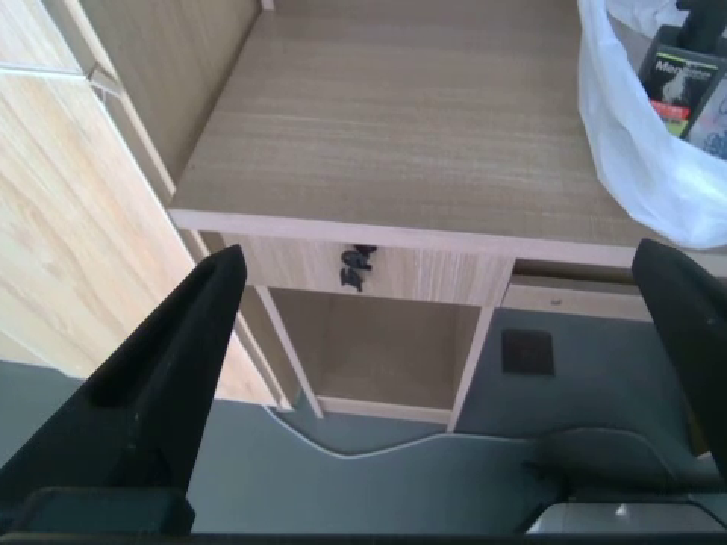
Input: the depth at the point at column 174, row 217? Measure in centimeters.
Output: I'd estimate 47.1 centimeters.
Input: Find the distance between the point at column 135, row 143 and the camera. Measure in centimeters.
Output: It's roughly 45.8 centimeters from the lens.
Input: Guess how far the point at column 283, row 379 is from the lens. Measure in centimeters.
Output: Its depth is about 98.9 centimeters.
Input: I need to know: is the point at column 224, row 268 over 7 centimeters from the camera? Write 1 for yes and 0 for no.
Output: 1
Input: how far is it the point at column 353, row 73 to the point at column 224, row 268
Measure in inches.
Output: 19.5 inches
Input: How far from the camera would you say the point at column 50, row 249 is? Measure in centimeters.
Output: That's 62.4 centimeters.
